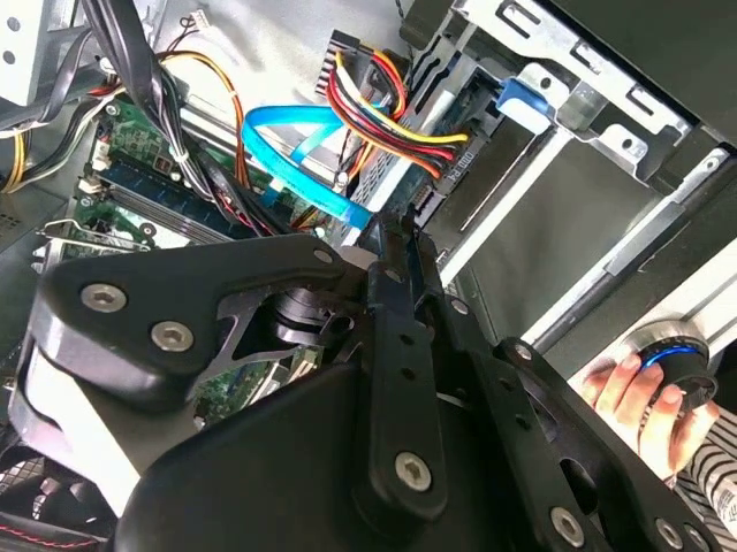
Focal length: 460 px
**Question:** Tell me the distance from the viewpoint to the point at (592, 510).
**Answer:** 91 mm

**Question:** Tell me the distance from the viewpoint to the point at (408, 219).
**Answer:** 160 mm

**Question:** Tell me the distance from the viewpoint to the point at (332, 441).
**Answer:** 70 mm

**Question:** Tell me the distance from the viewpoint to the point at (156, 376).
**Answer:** 64 mm

